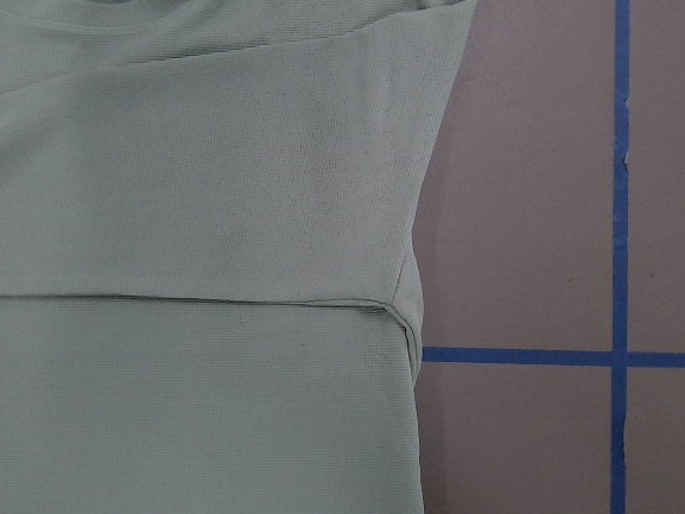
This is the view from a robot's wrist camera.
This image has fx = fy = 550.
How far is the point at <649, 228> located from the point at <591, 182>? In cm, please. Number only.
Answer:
5.0
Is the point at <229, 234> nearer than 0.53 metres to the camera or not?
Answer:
yes
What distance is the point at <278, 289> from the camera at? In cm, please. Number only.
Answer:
36.7
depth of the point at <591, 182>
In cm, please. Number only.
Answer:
37.8
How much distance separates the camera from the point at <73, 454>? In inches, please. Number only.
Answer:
14.2
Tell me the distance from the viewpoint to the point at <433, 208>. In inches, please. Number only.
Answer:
14.8
